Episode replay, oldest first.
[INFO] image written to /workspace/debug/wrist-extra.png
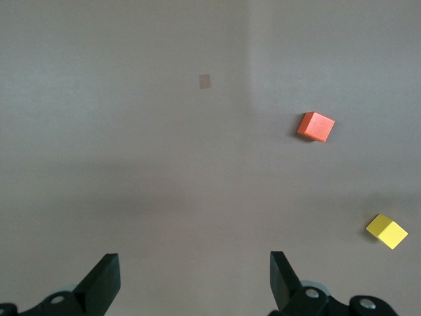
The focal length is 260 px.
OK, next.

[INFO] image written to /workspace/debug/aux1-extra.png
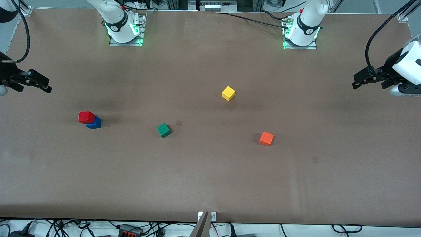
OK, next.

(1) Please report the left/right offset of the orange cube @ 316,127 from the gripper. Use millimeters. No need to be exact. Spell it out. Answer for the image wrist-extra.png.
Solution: two hundred twenty-four millimetres to the right
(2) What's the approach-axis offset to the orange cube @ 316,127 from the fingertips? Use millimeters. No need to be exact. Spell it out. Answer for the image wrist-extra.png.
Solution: three hundred seventy-two millimetres
